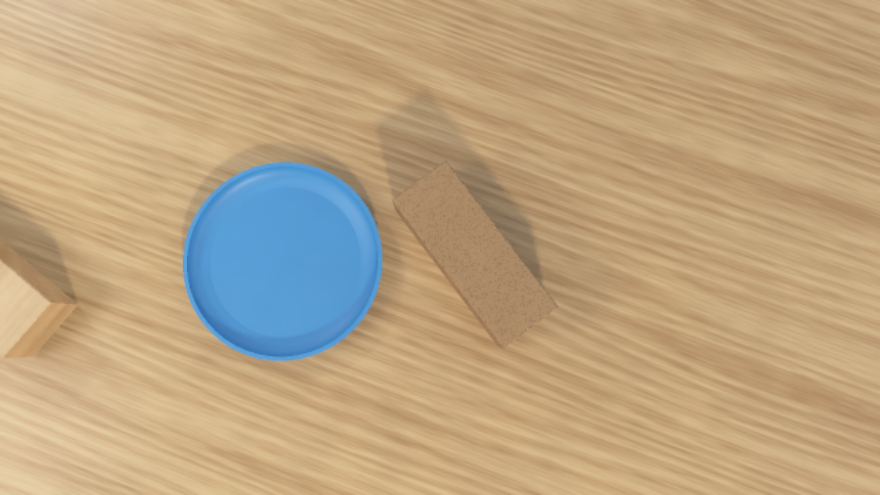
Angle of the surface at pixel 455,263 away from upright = 90°
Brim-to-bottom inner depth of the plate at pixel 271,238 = 0.4 in
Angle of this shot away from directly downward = 7°
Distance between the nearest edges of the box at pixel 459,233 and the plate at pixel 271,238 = 0.7 in
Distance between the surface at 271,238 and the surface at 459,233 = 5.7 in
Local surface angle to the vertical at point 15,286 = 89°
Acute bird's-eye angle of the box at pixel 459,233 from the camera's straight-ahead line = 36°
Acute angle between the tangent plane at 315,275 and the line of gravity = 90°
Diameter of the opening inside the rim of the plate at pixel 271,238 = 5.4 in
